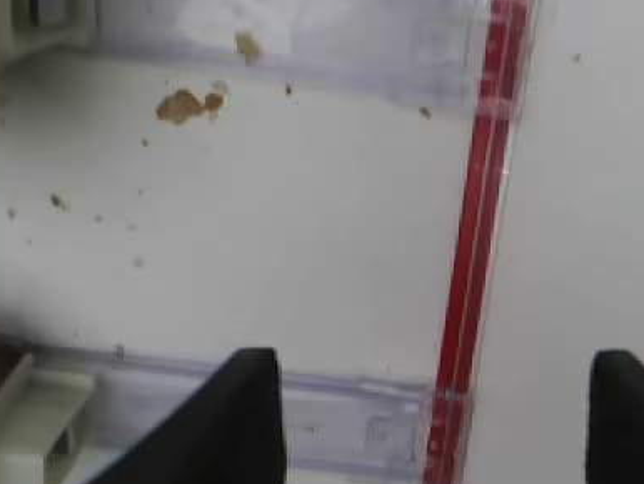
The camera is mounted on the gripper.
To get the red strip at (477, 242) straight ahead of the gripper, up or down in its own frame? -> Down.
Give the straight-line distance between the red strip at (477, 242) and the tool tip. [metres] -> Roughly 0.125 m.
